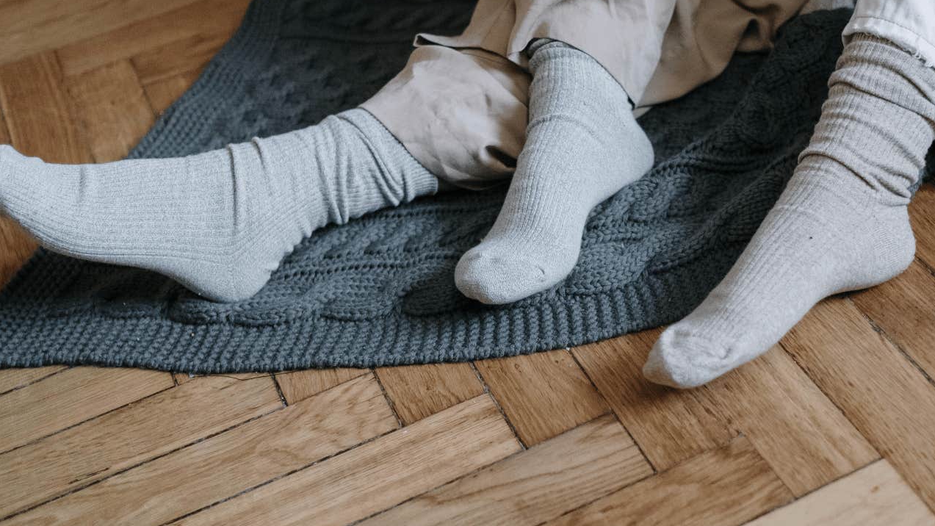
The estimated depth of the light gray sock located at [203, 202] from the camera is 101 centimeters.
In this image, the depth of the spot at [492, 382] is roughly 98 centimeters.
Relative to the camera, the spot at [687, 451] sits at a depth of 92 centimeters.
